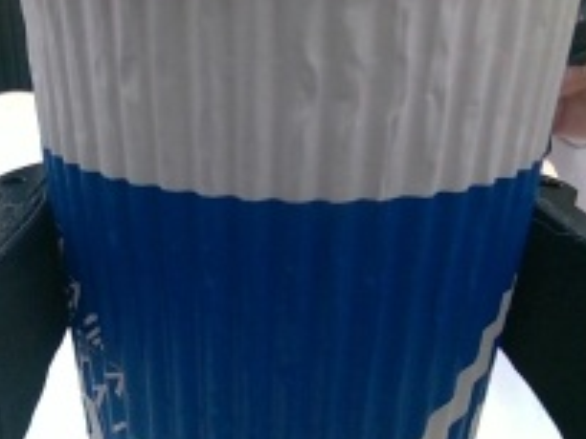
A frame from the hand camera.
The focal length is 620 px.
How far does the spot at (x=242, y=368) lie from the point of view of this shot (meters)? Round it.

Around 0.07 m.

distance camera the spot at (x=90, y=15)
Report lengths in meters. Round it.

Around 0.06 m.

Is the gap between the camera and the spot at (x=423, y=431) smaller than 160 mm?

Yes.

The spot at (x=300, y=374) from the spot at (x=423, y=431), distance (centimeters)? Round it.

Around 2 cm.

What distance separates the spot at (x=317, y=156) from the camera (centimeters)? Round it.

Around 6 cm.

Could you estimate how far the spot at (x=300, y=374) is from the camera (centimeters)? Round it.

Around 7 cm.

